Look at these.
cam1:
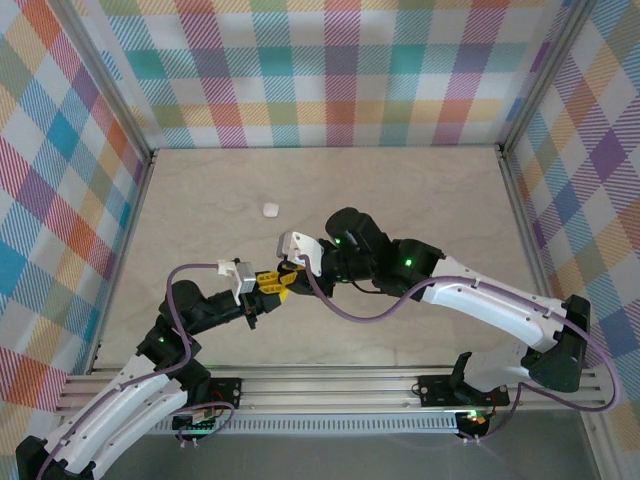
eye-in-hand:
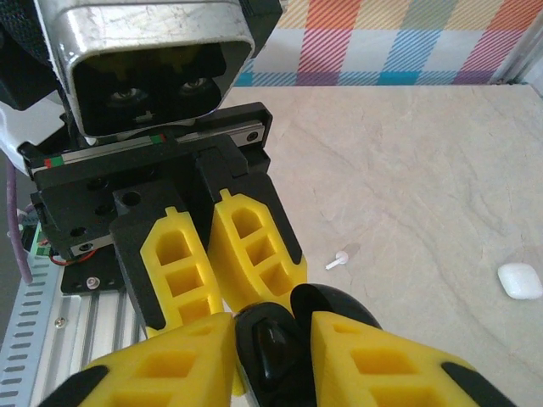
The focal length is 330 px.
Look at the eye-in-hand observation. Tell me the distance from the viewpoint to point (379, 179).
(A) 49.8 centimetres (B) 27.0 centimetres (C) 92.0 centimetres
A
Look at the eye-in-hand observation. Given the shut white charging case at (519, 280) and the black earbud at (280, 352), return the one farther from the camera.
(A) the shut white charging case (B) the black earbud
A
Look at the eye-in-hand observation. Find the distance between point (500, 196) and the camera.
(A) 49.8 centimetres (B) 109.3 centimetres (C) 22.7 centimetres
A
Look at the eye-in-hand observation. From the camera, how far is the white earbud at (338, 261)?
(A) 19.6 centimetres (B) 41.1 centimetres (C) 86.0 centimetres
B
